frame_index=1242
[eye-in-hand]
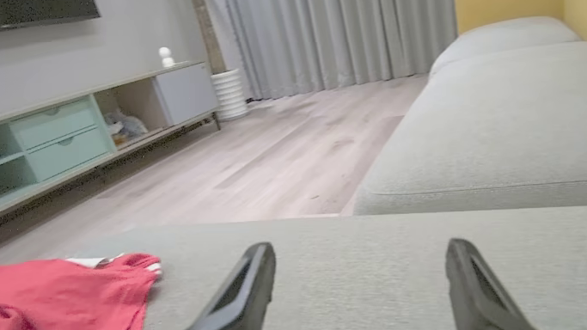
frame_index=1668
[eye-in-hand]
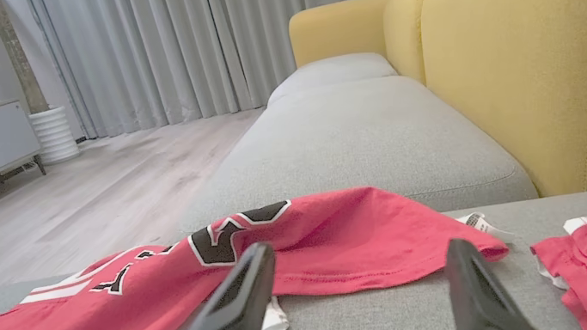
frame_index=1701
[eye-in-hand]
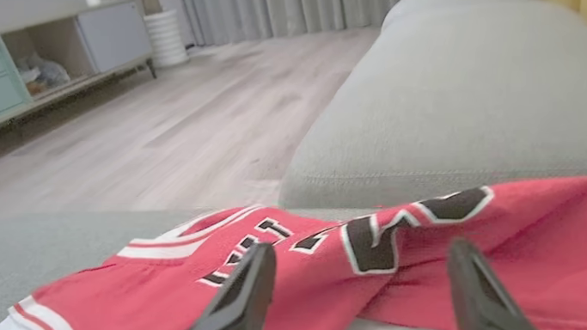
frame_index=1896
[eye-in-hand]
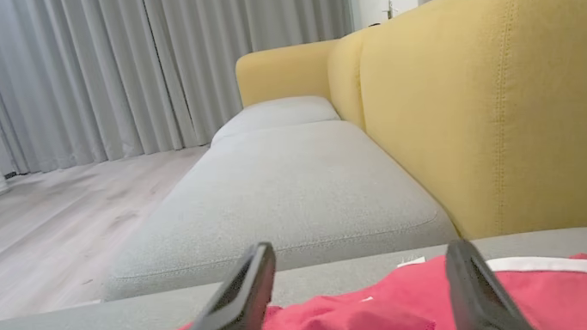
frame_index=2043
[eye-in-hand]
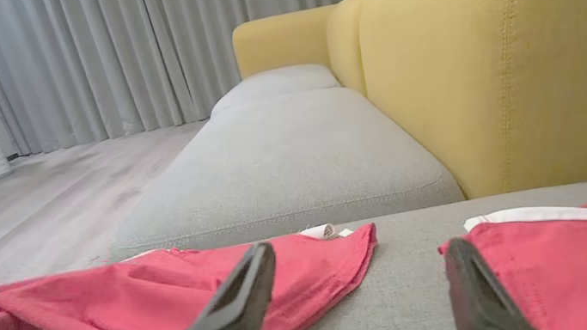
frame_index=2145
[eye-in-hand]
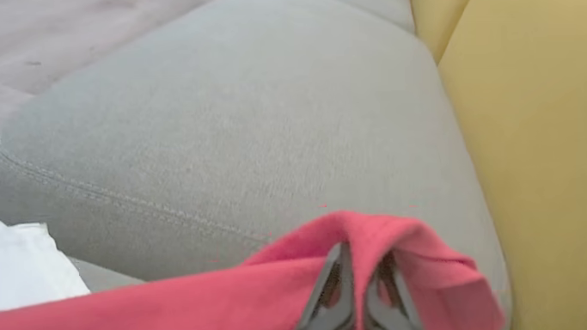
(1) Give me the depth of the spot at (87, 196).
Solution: Close to 0.39 metres.
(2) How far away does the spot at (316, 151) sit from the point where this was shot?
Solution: It's 0.48 metres away.
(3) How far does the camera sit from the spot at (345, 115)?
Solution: It's 0.57 metres away.
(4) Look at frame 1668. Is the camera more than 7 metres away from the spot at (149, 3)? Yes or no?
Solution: No
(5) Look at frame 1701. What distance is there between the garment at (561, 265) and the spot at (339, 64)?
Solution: Close to 2.40 metres.
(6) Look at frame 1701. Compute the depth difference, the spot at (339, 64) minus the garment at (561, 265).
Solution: Something like 2.31 metres.
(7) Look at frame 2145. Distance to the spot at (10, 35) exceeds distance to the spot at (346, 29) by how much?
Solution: The spot at (10, 35) sits 0.33 metres further back.
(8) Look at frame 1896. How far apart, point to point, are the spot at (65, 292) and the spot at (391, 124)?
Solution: 1.14 metres or so.
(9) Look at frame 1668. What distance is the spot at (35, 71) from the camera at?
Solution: Approximately 3.63 metres.
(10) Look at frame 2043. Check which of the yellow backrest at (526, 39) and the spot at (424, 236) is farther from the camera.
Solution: It would be the yellow backrest at (526, 39).
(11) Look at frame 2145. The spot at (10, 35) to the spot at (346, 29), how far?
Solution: My estimate is 0.95 metres.
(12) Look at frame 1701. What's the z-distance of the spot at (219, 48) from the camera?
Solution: Somewhere near 3.80 metres.
